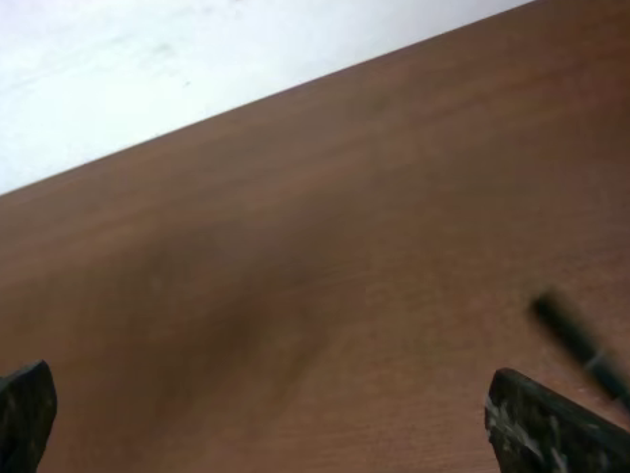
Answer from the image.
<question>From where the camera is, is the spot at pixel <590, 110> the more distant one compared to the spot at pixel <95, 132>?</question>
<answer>nope</answer>
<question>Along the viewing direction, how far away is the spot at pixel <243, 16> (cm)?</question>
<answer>41.0</answer>
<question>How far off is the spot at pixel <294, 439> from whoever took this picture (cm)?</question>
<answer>31.0</answer>
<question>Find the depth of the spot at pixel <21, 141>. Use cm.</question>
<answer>49.0</answer>
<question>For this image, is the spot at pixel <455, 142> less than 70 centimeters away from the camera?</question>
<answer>yep</answer>
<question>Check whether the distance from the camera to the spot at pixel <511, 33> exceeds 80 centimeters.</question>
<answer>nope</answer>
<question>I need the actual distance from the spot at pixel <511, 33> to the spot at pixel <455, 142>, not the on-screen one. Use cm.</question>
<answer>13.7</answer>
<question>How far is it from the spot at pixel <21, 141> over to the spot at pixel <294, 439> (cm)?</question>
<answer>45.8</answer>
